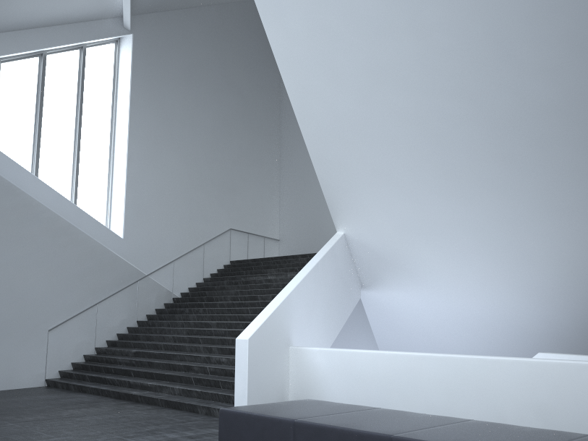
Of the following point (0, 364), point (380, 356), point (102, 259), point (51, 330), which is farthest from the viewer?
point (102, 259)

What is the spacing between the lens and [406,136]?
1173 centimetres

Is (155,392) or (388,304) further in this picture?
(388,304)

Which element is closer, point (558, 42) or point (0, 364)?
point (558, 42)

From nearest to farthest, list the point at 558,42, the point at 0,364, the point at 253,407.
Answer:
the point at 253,407 → the point at 558,42 → the point at 0,364

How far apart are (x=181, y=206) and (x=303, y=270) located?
7.41 meters

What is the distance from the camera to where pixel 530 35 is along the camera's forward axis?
8.71 meters

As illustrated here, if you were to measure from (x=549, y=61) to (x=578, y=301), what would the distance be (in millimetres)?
5289

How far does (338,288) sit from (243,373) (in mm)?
5435

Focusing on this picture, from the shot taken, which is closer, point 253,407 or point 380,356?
point 253,407

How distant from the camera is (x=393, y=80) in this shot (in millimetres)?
10882

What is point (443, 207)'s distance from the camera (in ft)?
41.3

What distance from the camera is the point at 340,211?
15.1m

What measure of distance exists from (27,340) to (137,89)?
7.66m

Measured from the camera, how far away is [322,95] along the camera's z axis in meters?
12.3

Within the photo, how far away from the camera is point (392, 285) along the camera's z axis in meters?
16.2

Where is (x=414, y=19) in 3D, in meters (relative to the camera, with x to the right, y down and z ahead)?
(1.79, -3.01, 9.69)

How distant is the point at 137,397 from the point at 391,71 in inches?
293

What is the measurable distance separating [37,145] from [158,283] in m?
5.20

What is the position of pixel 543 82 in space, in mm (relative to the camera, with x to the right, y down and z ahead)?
(3491, -1940, 9134)

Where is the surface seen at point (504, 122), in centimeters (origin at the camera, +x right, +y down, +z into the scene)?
(326, -152, 1010)

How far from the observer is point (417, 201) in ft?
42.5

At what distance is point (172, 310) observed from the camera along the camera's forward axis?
17528mm
